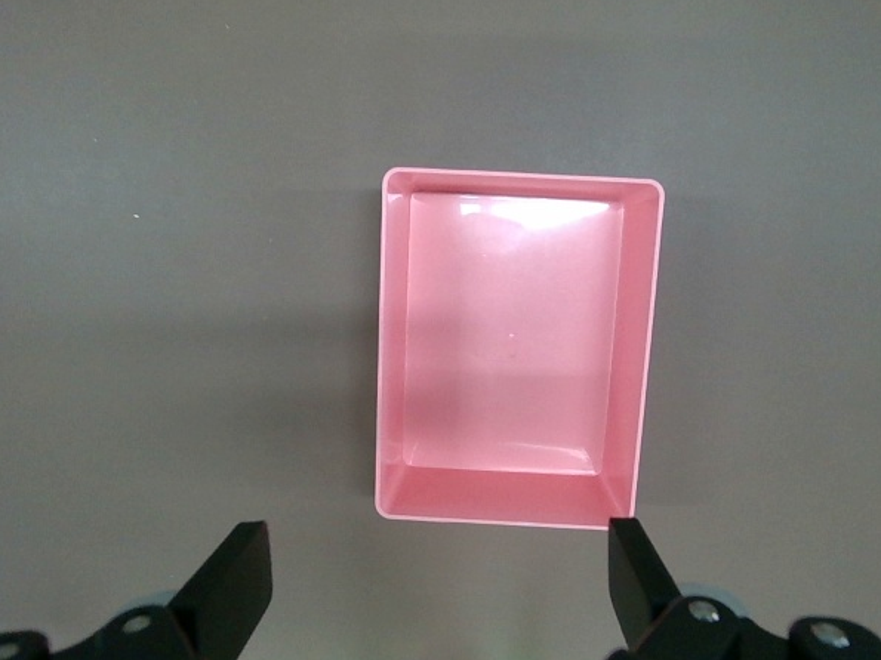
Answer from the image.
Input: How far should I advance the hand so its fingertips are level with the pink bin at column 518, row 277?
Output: 441 millimetres along the approach axis.
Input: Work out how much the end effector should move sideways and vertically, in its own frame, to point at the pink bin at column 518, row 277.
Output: Move the gripper 58 millimetres to the right and 54 millimetres up.
